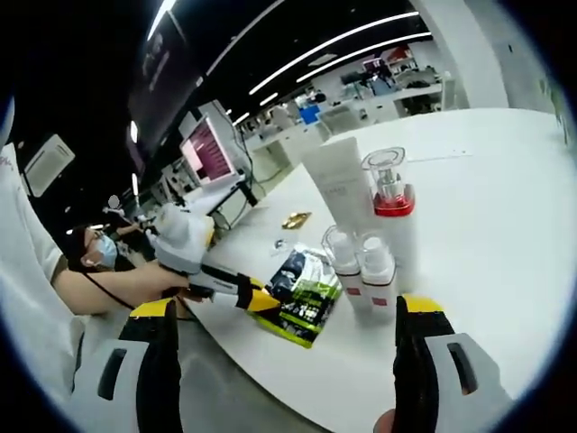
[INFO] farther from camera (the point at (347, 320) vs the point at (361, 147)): the point at (361, 147)
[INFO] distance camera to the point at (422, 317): 0.07 meters
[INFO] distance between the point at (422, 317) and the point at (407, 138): 0.71 meters
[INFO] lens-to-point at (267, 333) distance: 0.25 meters
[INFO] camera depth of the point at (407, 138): 0.56 meters
